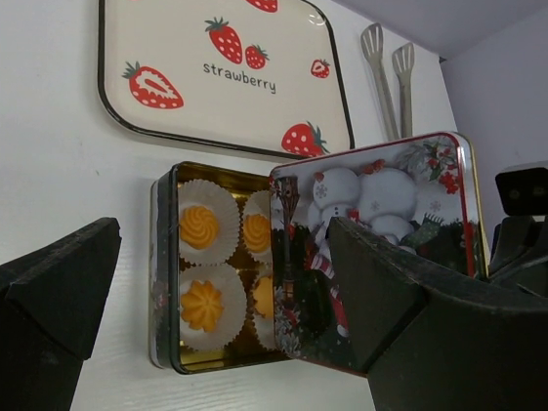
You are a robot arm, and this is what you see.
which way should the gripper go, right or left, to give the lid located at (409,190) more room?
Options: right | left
left
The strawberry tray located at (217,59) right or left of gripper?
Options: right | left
left
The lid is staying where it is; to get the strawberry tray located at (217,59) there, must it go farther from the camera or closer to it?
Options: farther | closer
closer
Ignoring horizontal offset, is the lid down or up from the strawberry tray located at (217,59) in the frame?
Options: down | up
down
